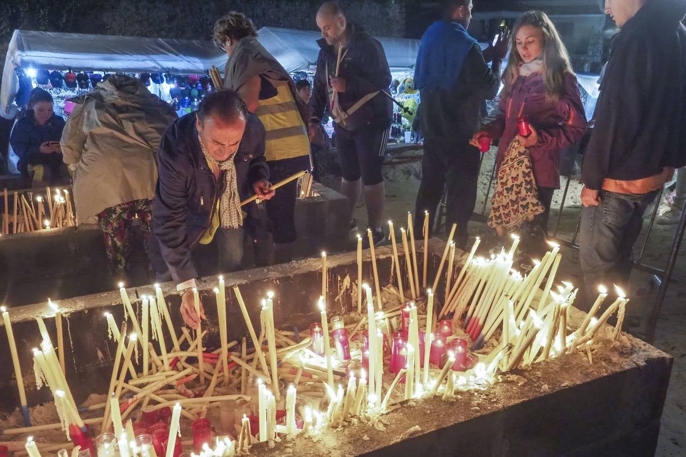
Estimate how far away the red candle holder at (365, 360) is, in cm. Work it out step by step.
Endpoints: (365, 350), (365, 370)
Actual span ≈ 10.5 cm
Span in the image = 370 - 350 = 20 px
Focal length ≈ 510 px
Distance = focal length × actual span / span in the image = 510 × 10.5 / 20 = 267.8 cm
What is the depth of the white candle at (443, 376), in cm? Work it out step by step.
Endpoints: (454, 354), (432, 395)
Actual span ≈ 16.5 cm
Span in the image = √((454 - 432)² + (395 - 354)²) = 47 px
Distance = focal length × actual span / span in the image = 510 × 16.5 / 47 = 179.0 cm
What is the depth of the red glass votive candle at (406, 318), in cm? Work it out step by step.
Endpoints: (405, 303), (404, 336)
Actual span ≈ 19.1 cm
Span in the image = √((405 - 404)² + (336 - 303)²) = 33 px
Distance = focal length × actual span / span in the image = 510 × 19.1 / 33 = 295.2 cm
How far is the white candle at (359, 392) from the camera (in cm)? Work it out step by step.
Endpoints: (364, 370), (352, 416)
Actual span ≈ 16.6 cm
Span in the image = √((364 - 352)² + (416 - 370)²) = 48 px
Distance = focal length × actual span / span in the image = 510 × 16.6 / 48 = 176.4 cm
